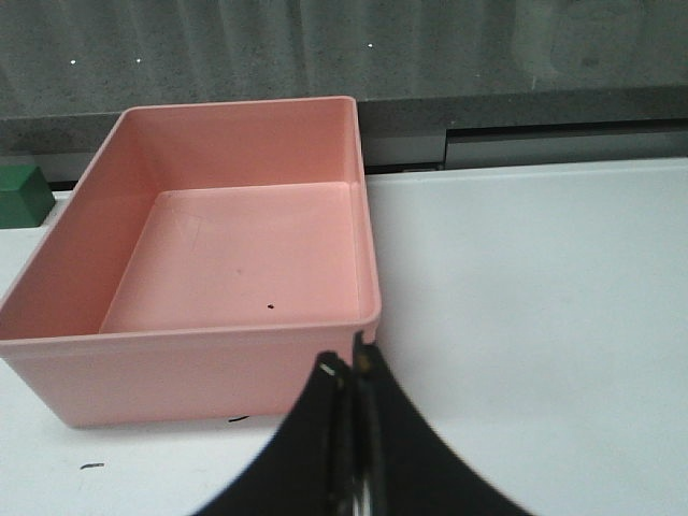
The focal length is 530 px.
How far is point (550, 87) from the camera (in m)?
0.57
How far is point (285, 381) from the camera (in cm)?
34.6
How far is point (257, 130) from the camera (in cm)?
56.0
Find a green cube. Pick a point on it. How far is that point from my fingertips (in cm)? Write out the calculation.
Where the fingertips would meet: pixel (354, 390), depth ≈ 11.7 cm
Green cube: pixel (27, 199), depth ≈ 54.9 cm
Ahead = object depth - fingertip depth = 54.9 - 11.7 = 43.2 cm
Right of the fingertips ≈ -32.5 cm
Down from the fingertips ≈ -7.9 cm
Distance = sqrt(ahead^2 + right^2 + down^2) = sqrt(43.2^2 + (-32.5)^2 + (-7.9)^2) = 54.6 cm
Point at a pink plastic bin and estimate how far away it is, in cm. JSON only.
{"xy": [206, 258], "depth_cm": 50.9}
